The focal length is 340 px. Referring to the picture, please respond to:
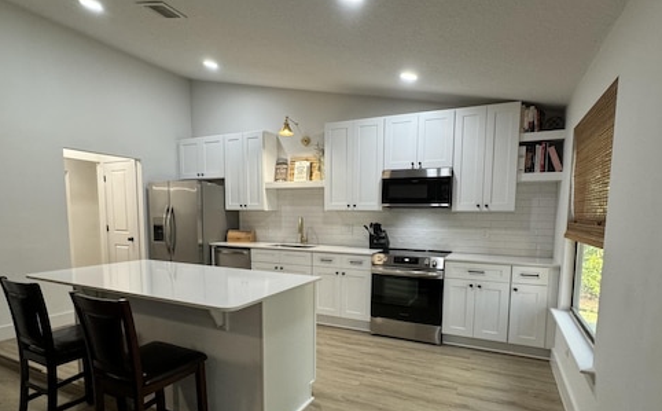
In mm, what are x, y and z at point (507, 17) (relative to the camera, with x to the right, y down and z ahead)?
(1004, -1074, 1860)

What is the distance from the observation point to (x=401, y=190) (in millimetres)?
3798

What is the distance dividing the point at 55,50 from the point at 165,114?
4.90 feet

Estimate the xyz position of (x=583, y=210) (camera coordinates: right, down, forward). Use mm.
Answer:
(1789, 33, 2369)

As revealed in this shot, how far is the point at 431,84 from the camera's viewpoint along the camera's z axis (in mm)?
3306

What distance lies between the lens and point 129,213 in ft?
16.3

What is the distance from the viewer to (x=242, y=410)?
2160mm

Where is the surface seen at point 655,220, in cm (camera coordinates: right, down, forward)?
(118, 5, 121)

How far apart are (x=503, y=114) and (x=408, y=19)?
180cm

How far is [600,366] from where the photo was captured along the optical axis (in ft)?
5.73

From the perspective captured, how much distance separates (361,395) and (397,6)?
273 cm

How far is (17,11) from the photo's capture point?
3.41 metres

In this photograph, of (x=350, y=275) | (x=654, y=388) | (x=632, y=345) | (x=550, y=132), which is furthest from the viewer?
(x=350, y=275)

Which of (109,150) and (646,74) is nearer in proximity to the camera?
(646,74)

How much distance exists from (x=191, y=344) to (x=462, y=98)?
3462mm

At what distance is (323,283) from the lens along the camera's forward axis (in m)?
4.11

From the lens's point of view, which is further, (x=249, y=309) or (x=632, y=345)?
(x=249, y=309)

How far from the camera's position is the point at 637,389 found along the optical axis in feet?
4.22

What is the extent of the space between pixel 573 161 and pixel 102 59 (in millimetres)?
5252

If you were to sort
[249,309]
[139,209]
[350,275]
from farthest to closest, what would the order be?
1. [139,209]
2. [350,275]
3. [249,309]

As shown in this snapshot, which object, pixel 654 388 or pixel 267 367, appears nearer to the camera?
pixel 654 388

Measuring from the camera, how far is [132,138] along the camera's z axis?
4583 mm

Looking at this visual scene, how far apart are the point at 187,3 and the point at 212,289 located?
2.12 meters
